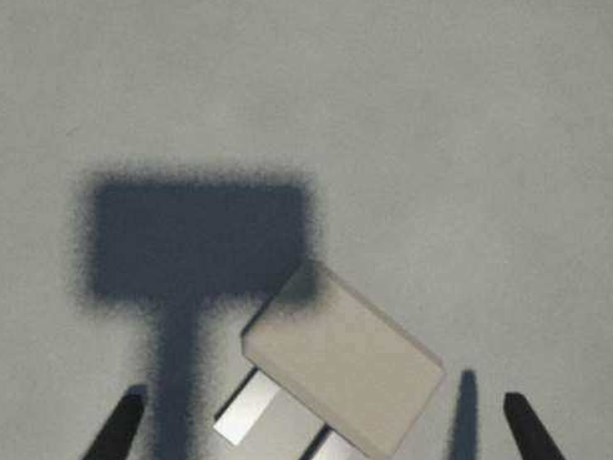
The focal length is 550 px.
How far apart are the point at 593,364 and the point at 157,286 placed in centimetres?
11.8

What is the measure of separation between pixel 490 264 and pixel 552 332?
0.025 m

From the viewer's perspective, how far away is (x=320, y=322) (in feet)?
0.418

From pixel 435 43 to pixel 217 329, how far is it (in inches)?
4.20

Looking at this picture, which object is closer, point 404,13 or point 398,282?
point 398,282

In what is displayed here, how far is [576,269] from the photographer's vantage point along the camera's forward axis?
0.508 feet

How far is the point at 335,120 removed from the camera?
15.6 centimetres

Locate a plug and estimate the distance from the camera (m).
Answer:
[334, 373], 0.125 m

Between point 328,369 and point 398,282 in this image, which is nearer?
point 328,369

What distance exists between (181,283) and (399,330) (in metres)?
0.055

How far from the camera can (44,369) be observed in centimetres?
12.9

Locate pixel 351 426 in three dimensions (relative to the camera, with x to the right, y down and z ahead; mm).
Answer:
(10, 44, 123)

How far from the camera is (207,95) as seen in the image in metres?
0.152

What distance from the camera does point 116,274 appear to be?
0.448 ft

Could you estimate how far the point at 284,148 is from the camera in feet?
0.497

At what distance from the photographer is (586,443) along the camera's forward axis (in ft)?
0.467

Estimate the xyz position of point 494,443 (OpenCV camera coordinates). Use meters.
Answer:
(0.048, 0.054, 0.139)

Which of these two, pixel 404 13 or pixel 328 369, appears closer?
pixel 328 369
